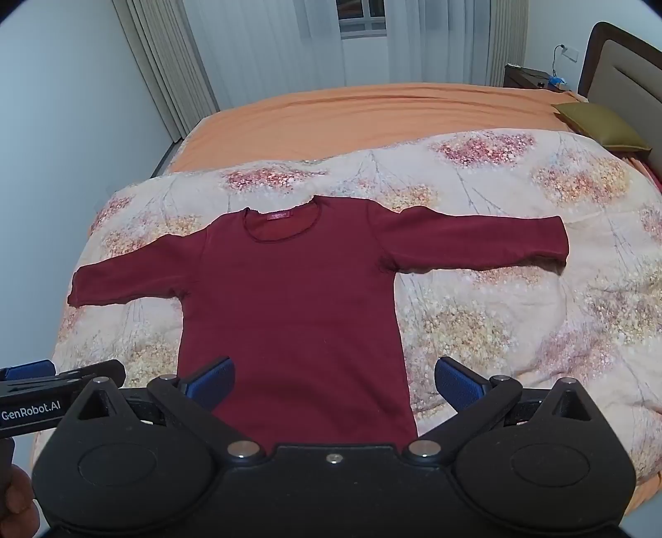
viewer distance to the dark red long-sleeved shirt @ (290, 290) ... 0.536 m
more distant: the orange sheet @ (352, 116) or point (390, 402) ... the orange sheet @ (352, 116)
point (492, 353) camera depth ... 0.427 m
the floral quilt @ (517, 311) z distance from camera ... 0.453 m
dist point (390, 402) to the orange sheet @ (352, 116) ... 1.033 m
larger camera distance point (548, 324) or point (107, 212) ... point (107, 212)
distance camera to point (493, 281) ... 0.490 m
